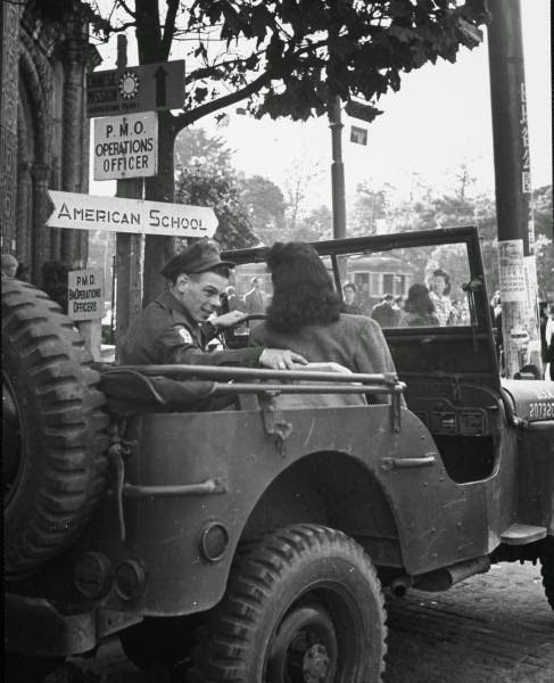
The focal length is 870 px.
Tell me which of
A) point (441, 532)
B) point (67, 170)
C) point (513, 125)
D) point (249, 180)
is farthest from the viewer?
point (249, 180)

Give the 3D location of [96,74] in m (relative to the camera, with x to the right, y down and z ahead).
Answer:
(-1.26, -1.86, 6.05)

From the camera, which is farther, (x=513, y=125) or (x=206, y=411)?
(x=513, y=125)

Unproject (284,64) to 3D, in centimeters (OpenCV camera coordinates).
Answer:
(6, -208, 652)

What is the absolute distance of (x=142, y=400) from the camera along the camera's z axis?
2.52 m

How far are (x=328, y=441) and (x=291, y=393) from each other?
0.26 meters

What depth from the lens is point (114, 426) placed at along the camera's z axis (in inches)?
99.6

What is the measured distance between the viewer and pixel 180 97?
5812mm

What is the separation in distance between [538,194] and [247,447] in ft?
152

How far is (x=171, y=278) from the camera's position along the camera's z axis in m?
3.66

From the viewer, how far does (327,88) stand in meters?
6.57

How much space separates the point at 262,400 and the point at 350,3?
4.28m

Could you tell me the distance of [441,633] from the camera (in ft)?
14.4

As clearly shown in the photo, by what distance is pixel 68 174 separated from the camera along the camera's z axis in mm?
14422

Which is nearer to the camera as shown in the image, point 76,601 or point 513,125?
point 76,601

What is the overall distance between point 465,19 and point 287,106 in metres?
1.50

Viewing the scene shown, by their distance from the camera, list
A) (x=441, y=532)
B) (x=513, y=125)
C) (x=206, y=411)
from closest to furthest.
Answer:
(x=206, y=411)
(x=441, y=532)
(x=513, y=125)

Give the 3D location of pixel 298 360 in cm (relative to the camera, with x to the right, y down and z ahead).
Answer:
(8, 7, 330)

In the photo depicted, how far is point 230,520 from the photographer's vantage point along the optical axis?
8.68ft

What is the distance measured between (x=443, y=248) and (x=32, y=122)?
10007 millimetres

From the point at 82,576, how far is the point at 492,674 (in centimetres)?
211

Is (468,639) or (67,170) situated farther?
(67,170)

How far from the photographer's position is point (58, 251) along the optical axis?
14.1 metres
